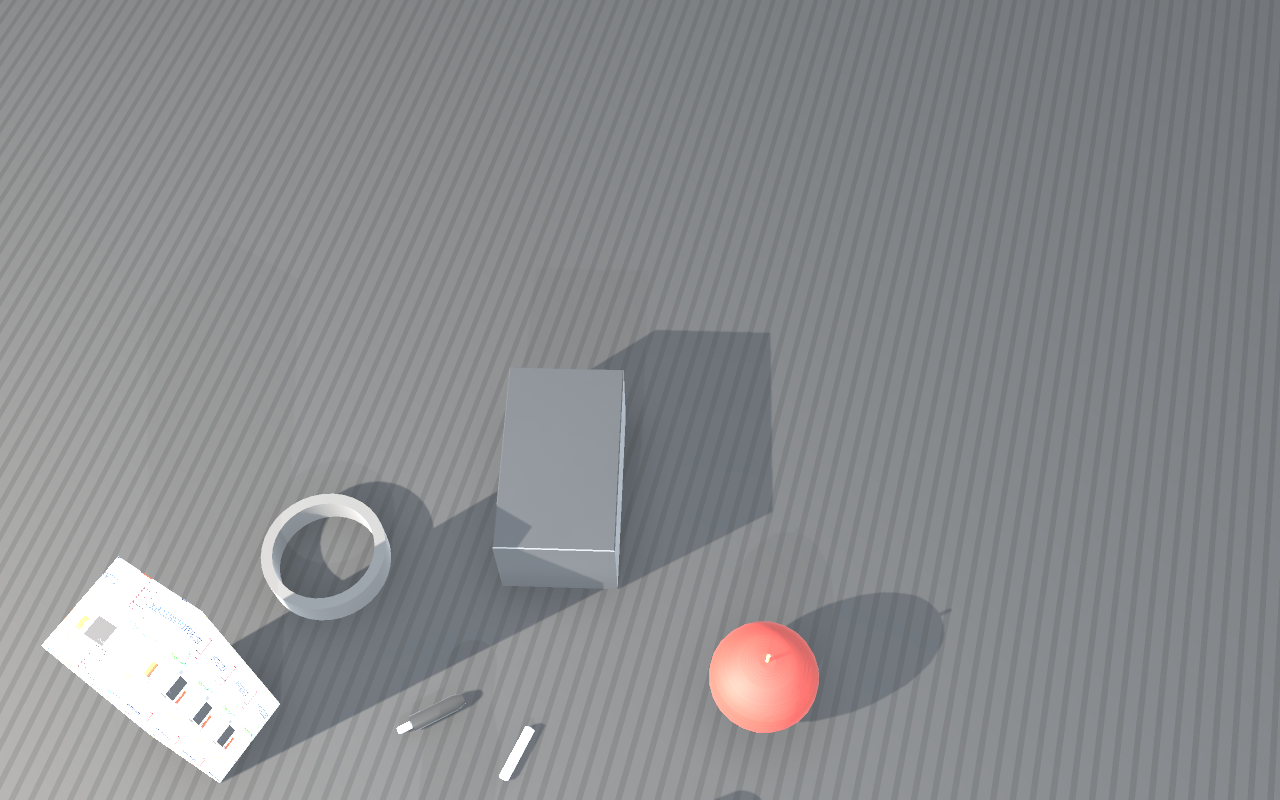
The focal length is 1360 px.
does point (159, 658) exceed 1000 mm in distance from the camera
Answer: no
How far apart, point to point, are the box at (561, 479) and the plug at (433, 713)? Measure in millimetres.
Answer: 189
Which one's nearer, the box at (561, 479) or point (544, 169)?
Answer: box at (561, 479)
How far away does the plug at (433, 713) sit from the point where this was shot? Measure in millimetres.
Answer: 962
Estimate, in the real 3D scene, the distance from point (698, 511) to point (544, 169). Measure in millimetres.
Answer: 359
For point (698, 511) and point (842, 121), whose distance to the camera is larger?
Answer: point (842, 121)
What's the length of the vector from point (159, 658) to point (267, 700)? Measure in millimetres.
Answer: 172
